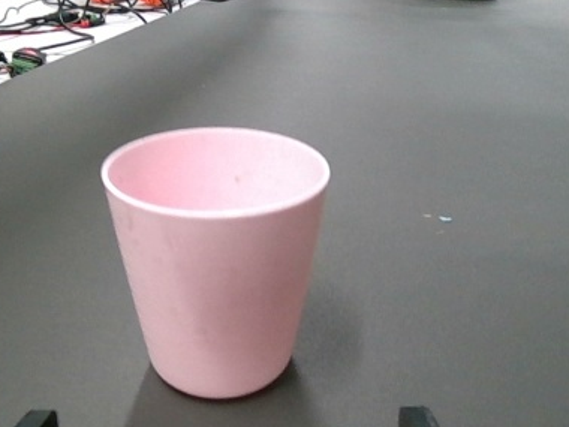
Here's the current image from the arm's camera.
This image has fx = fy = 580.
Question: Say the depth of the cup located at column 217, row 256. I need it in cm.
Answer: Approx. 17.2 centimeters

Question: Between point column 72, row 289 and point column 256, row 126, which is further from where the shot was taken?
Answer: Point column 256, row 126

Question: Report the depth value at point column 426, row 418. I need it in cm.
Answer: Approx. 14.1 centimeters

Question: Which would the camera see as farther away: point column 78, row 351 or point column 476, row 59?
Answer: Point column 476, row 59

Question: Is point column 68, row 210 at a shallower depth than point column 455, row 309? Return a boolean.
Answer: False

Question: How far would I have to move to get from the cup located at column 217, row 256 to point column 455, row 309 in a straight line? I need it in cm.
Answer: Approx. 14.1 centimeters

